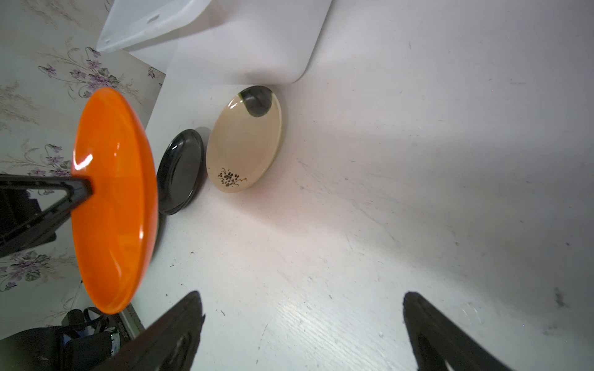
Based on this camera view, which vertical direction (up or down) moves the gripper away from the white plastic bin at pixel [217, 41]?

down

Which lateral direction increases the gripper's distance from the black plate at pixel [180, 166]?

right

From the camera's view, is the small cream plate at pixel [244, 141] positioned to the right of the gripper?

no

